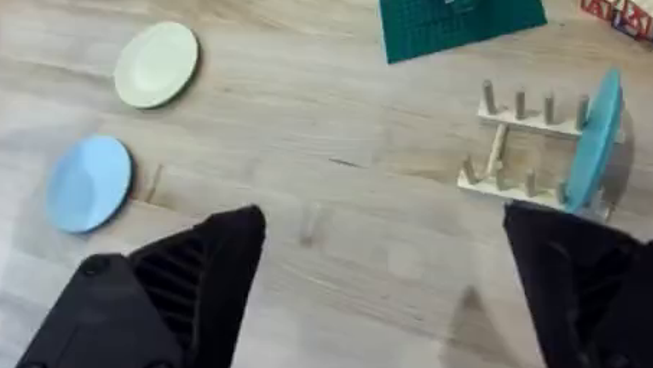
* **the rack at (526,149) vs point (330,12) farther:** Point (330,12).
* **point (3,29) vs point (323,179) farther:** Point (3,29).
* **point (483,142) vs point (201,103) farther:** Point (201,103).
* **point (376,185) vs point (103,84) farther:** Point (103,84).
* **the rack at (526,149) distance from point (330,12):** 271 mm.
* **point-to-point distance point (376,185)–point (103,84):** 393 mm.
